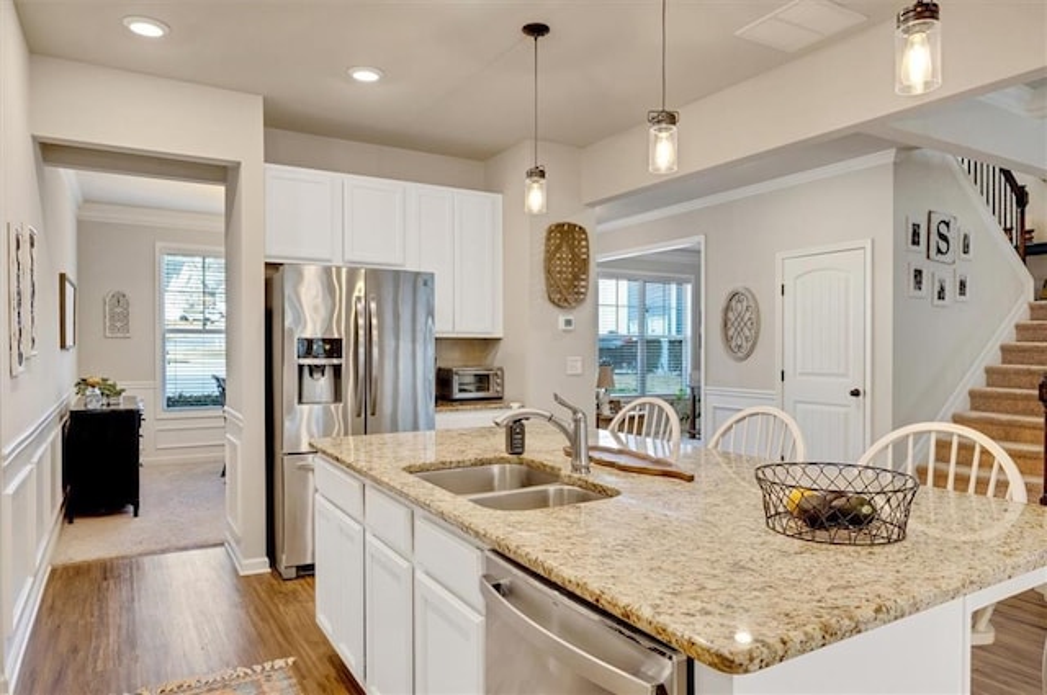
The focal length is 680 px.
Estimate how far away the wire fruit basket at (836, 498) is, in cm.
144.2
